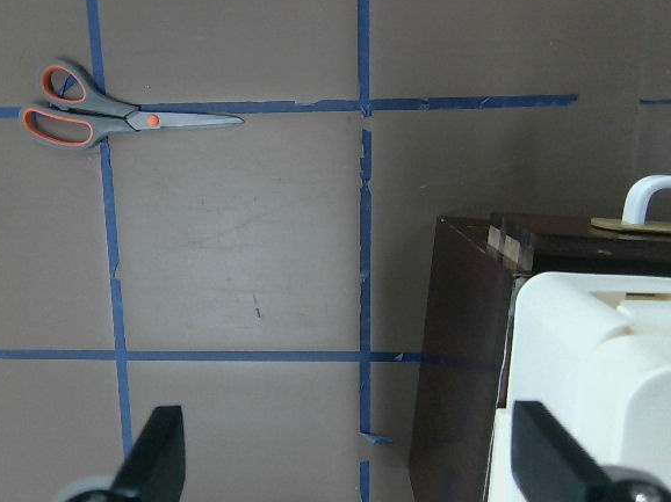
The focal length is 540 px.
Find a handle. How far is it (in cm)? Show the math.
Location: (94, 102)
Endpoints: (42, 67), (107, 114)
Span in pixels = √((107 - 42)² + (114 - 67)²) = 80 px
Physical span ≈ 7.1 cm
Distance = focal length · physical span / span in pixels = 540 · 7.1 / 80 = 47.9 cm
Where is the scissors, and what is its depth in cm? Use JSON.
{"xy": [76, 124], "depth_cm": 49.3}
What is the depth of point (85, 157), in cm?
50.0
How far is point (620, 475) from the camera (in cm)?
21.1
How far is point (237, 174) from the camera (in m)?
0.496
